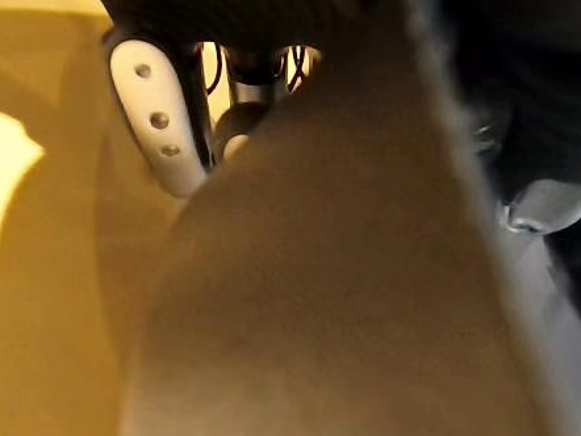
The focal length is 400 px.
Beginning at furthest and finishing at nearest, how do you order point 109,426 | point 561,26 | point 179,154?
point 109,426
point 179,154
point 561,26

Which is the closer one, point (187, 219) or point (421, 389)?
point (421, 389)

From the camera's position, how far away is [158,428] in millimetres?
69

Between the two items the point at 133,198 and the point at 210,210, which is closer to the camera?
the point at 210,210

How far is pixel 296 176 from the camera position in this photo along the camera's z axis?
6.9 cm

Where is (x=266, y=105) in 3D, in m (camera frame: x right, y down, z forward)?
(-0.006, -0.029, 0.102)

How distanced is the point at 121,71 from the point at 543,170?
84 millimetres

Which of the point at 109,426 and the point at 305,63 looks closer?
the point at 305,63

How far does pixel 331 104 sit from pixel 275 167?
0.015m

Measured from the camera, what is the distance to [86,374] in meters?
0.133

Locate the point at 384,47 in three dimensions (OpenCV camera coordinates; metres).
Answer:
(0.014, -0.026, 0.061)

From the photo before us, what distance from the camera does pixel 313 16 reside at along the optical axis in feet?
0.228

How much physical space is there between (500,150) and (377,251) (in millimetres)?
38

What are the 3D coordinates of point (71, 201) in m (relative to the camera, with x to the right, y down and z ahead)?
(-0.078, -0.006, 0.144)

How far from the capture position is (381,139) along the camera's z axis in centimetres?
6.2

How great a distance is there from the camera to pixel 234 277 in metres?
0.071

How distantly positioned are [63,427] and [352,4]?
14.3 centimetres

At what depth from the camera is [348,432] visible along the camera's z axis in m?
0.054

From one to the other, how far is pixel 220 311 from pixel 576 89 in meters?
0.065

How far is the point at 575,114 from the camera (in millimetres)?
61

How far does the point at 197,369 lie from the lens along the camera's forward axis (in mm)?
70

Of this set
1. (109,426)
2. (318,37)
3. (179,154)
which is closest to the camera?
(318,37)
